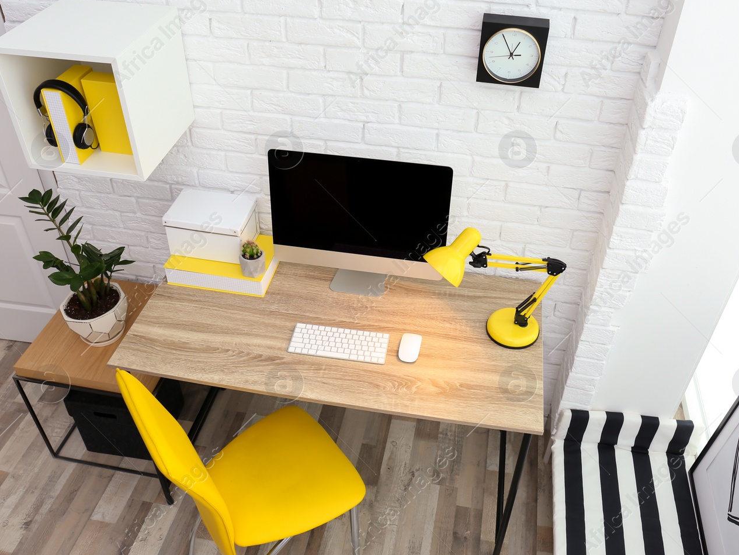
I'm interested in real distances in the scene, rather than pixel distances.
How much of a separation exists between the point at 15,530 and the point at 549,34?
2.59 m

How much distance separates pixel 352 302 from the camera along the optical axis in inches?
87.0

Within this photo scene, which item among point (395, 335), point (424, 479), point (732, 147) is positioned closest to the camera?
point (732, 147)

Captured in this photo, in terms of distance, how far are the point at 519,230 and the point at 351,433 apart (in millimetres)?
1183

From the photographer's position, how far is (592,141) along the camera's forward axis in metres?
1.95

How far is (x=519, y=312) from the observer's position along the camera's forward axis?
203cm

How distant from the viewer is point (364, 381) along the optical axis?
1.94 meters

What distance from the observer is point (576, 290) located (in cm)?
229

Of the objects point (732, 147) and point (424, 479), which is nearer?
point (732, 147)

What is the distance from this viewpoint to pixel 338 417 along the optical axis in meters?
2.82

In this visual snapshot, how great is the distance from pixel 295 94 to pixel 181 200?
1.92 feet

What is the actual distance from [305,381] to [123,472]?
45.7 inches

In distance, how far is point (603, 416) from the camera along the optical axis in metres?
2.40

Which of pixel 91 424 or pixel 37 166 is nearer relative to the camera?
pixel 37 166

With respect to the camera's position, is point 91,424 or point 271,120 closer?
point 271,120

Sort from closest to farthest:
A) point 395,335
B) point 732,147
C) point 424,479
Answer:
1. point 732,147
2. point 395,335
3. point 424,479

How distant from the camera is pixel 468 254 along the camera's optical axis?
1.92 m

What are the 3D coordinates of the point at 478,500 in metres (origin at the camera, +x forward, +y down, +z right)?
(2.49, 0.90, 0.44)

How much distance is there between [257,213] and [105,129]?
1.99ft

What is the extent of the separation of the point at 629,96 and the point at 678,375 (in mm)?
1052

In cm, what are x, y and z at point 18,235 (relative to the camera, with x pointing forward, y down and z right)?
(277, -18, -151)

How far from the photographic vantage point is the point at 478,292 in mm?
2243

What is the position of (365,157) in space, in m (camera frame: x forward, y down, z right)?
(2.11, -0.41, -0.01)
